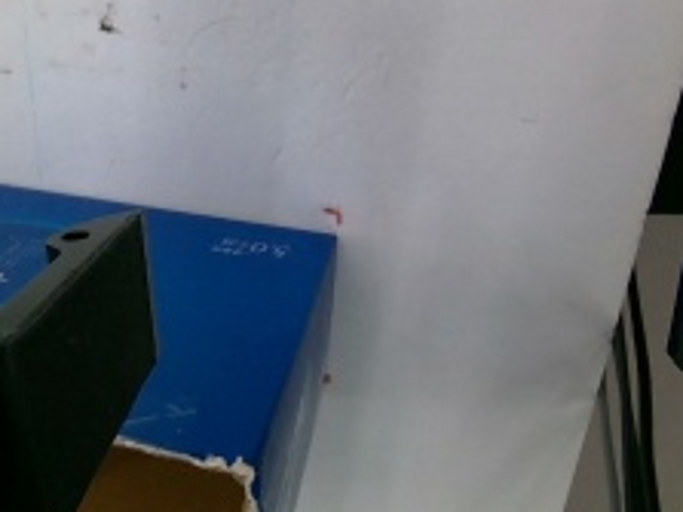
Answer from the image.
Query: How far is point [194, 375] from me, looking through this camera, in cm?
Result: Looking through the camera, point [194, 375] is about 21.7 centimetres away.
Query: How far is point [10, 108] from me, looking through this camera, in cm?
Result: Looking through the camera, point [10, 108] is about 32.7 centimetres away.
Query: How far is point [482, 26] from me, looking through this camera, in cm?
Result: Looking through the camera, point [482, 26] is about 28.3 centimetres away.
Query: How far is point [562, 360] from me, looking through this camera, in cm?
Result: Looking through the camera, point [562, 360] is about 34.5 centimetres away.
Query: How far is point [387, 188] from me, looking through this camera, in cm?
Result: Looking through the camera, point [387, 188] is about 31.8 centimetres away.
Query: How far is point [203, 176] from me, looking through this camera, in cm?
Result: Looking through the camera, point [203, 176] is about 32.8 centimetres away.
